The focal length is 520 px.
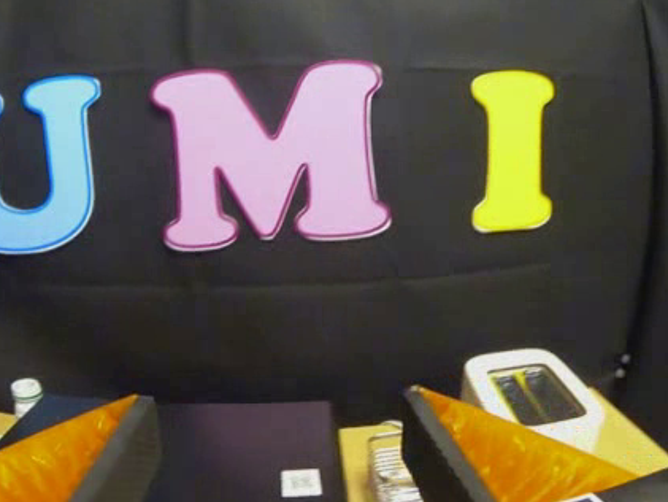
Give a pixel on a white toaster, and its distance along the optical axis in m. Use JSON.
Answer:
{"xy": [535, 396], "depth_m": 0.561}

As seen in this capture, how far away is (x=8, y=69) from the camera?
2.209 ft

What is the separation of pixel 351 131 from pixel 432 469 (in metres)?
0.72

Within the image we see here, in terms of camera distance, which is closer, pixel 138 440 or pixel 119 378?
pixel 138 440

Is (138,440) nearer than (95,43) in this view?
Yes

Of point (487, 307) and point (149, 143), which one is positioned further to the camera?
point (487, 307)

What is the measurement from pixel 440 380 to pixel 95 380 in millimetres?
612

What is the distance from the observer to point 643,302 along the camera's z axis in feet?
3.18

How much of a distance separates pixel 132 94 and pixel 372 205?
1.404 ft

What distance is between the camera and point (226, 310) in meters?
0.83

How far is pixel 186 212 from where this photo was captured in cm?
78.0

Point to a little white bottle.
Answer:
(26, 393)

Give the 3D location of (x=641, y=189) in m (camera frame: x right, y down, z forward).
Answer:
(0.621, -0.116, 0.909)

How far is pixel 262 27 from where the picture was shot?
0.72 meters

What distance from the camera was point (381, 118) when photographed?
0.79 meters

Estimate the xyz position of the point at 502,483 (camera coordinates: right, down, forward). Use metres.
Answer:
(0.036, 0.057, 0.096)

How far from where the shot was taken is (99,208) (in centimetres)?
75.7

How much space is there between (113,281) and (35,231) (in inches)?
6.39

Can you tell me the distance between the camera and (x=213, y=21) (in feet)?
2.33

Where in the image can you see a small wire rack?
(392,478)
